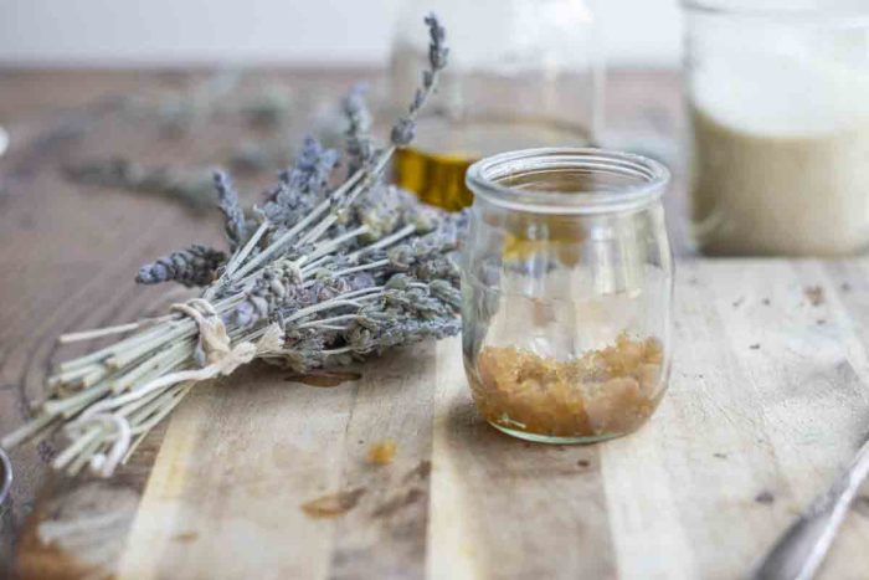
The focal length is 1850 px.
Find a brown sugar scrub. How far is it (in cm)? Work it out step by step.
Pixel: (570, 390)
Edges: (473, 395), (662, 385)
Size in pixels = √((662 - 473)² + (395 - 385)²) = 189 px
Real size ≈ 5.9 cm
Depth = focal length × real size / size in pixels = 1850 × 5.9 / 189 = 57.8 cm
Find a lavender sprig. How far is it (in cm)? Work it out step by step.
Pixel: (427, 82)
Edges: (401, 145), (442, 26)
Size in pixels = √((442 - 401)² + (145 - 26)²) = 126 px
Real size ≈ 4.4 cm
Depth = focal length × real size / size in pixels = 1850 × 4.4 / 126 = 64.6 cm
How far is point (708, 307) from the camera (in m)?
0.695
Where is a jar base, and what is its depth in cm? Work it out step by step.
Pixel: (555, 437)
Edges: (487, 421), (627, 434)
Size in pixels = √((627 - 487)² + (434 - 421)²) = 141 px
Real size ≈ 4.4 cm
Depth = focal length × real size / size in pixels = 1850 × 4.4 / 141 = 57.7 cm
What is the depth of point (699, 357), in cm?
64.7
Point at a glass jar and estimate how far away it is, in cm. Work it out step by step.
Pixel: (566, 292)
Edges: (566, 148), (566, 441)
Size in pixels = 441 - 148 = 293 px
Real size ≈ 9.3 cm
Depth = focal length × real size / size in pixels = 1850 × 9.3 / 293 = 58.7 cm
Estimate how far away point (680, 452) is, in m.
0.576
